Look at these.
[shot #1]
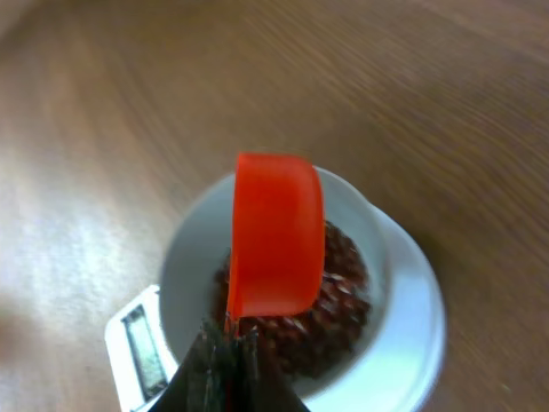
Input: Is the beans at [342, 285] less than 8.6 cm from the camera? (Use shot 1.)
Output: no
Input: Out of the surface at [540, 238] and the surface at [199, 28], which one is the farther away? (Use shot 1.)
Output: The farther one is the surface at [199, 28].
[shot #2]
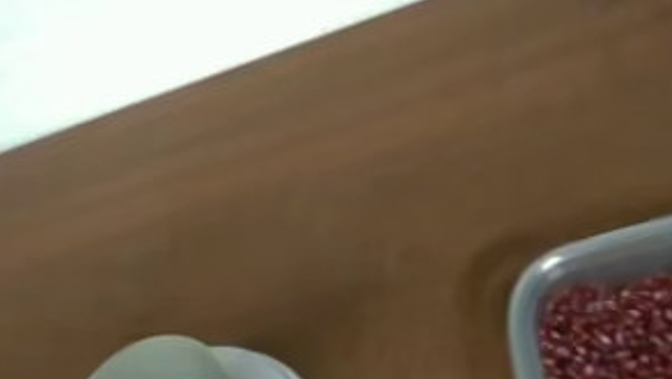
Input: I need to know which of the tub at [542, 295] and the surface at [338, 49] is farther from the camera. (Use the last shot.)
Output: The surface at [338, 49] is deeper.
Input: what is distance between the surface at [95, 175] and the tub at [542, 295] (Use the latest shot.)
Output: Around 45.6 cm.
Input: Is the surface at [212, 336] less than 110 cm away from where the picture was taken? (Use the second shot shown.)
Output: yes
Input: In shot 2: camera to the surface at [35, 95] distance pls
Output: 71.7 cm or so.
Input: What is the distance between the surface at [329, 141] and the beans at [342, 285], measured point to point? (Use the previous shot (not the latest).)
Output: Somewhere around 14.1 cm.
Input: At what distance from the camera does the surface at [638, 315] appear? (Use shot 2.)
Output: 38.3 cm.
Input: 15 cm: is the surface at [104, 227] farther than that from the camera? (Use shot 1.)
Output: yes
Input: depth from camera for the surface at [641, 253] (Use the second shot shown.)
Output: About 38.1 cm from the camera.
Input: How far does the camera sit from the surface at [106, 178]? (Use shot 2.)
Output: About 68.6 cm from the camera.
